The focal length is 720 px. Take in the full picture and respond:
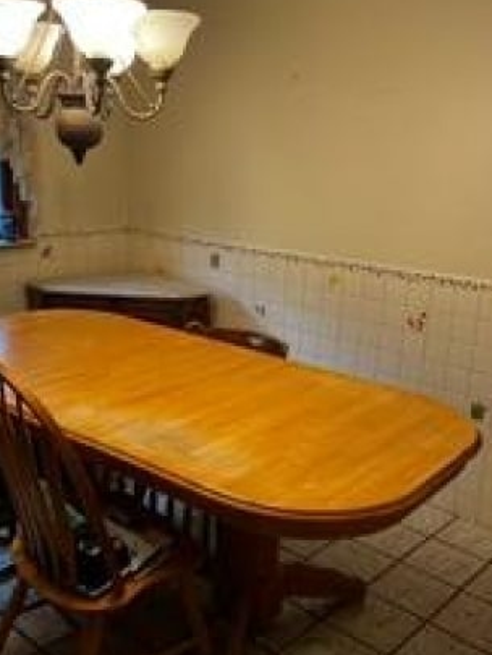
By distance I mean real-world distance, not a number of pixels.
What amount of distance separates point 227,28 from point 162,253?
1176mm

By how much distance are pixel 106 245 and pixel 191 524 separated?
7.10 ft

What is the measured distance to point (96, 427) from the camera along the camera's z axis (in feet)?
5.71

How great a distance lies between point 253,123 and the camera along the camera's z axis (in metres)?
3.43

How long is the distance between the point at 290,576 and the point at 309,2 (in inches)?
91.5

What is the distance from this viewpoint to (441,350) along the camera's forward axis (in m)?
2.93

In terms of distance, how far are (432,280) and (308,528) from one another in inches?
69.0

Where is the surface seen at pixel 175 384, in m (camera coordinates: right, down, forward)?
(-0.20, 0.16, 2.07)

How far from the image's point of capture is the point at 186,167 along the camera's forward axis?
147 inches

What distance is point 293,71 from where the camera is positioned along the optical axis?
322 cm

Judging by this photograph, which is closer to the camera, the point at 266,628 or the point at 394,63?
the point at 266,628

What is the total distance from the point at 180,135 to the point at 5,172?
0.90m

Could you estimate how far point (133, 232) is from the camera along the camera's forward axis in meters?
4.07

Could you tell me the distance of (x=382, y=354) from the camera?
10.2 ft

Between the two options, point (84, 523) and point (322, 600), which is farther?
point (322, 600)

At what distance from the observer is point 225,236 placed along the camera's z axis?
143 inches

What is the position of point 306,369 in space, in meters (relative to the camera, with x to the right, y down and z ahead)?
(0.18, 0.13, 2.23)

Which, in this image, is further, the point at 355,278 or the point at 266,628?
the point at 355,278

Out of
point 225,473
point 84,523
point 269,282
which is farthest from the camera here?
point 269,282

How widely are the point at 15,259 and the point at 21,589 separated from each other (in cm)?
204

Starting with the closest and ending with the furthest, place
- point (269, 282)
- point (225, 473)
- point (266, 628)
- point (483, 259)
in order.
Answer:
point (225, 473), point (266, 628), point (483, 259), point (269, 282)

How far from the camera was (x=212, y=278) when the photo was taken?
370 centimetres

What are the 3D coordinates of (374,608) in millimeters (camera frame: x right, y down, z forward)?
(416, 913, 2347)
